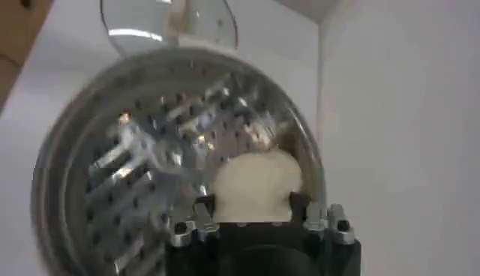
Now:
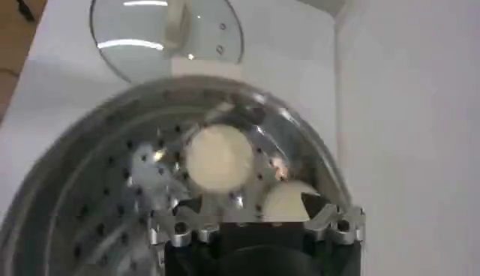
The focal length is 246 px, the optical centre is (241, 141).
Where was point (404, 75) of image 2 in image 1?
[375, 75]
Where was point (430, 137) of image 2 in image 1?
[393, 126]
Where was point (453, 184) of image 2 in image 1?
[408, 164]
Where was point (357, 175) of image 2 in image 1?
[332, 162]
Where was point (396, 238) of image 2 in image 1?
[362, 213]
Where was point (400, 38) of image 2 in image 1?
[373, 44]
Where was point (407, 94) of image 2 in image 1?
[377, 90]
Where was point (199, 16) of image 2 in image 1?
[198, 14]
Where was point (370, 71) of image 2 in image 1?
[347, 72]
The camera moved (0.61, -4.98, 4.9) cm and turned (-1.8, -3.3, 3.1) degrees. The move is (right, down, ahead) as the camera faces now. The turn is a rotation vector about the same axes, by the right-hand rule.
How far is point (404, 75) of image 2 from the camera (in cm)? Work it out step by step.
Match in image 1: (375, 75)
Lens distortion: small
Corrected for the turn = (375, 75) rotated by (1.8, 3.3, -3.1) degrees = (391, 56)
Shift in y = 56 - 75 = -19 px
Pixels from centre = 56 - 141 = -85 px
Depth = (focal length × move down - pixels from centre × move ahead) / shift = (246 × (-4.98) - (-85) × 4.9) / (-19) = (-1225.08 - (-416.5)) / (-19) = -808.58 / (-19) = 42.6 cm
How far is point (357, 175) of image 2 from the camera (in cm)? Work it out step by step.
Match in image 1: (332, 162)
Lens distortion: small
Corrected for the turn = (332, 162) rotated by (1.8, 3.3, -3.1) degrees = (349, 149)
Shift in y = 149 - 175 = -26 px
Pixels from centre = 149 - 141 = 8 px
Depth = (focal length × move down - pixels from centre × move ahead) / shift = (246 × (-4.98) - 8 × 4.9) / (-26) = (-1225.08 - 39.2) / (-26) = -1264.28 / (-26) = 48.6 cm
